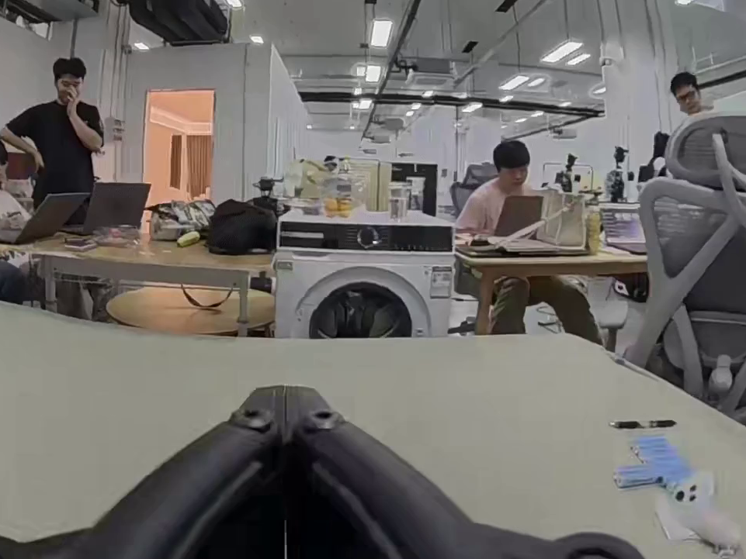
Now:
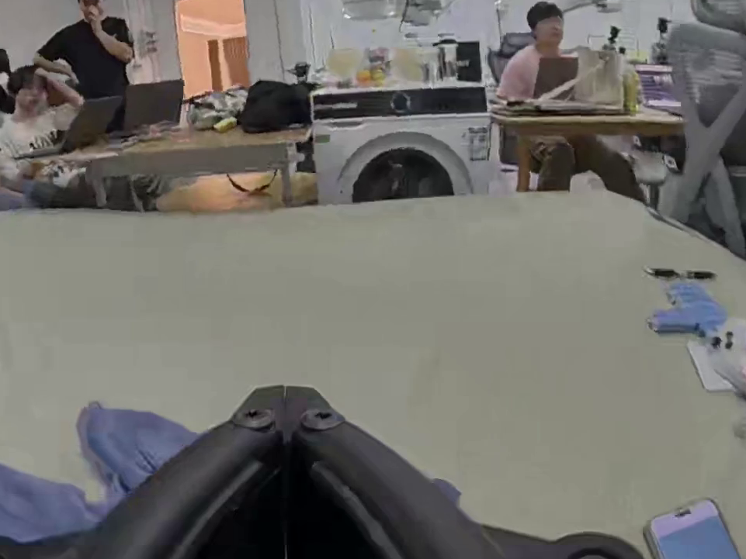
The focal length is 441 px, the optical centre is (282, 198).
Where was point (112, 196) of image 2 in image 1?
[62, 292]
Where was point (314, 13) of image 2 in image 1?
[281, 123]
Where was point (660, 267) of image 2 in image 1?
[623, 418]
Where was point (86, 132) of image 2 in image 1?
[46, 226]
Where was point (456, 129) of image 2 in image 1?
[420, 266]
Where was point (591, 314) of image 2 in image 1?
[558, 474]
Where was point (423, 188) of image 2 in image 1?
[379, 317]
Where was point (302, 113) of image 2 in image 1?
[268, 239]
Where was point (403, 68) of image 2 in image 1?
[371, 201]
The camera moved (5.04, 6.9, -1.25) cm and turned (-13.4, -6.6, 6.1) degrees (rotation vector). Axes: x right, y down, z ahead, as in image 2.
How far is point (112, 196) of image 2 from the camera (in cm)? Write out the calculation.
Match in image 1: (62, 292)
Lens distortion: too large to triangulate
Depth ≈ 177.5 cm
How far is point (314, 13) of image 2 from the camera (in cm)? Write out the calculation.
Match in image 1: (281, 123)
Lens distortion: too large to triangulate
Depth ≈ 668.0 cm
